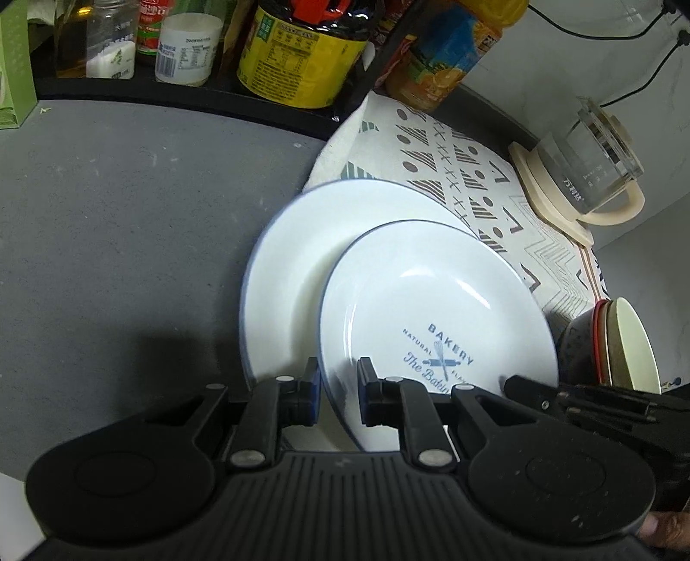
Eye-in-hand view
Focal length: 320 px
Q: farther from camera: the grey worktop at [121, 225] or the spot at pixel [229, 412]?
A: the grey worktop at [121, 225]
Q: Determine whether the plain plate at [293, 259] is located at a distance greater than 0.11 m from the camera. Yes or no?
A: yes
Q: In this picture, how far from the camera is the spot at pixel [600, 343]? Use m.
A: 0.212 m
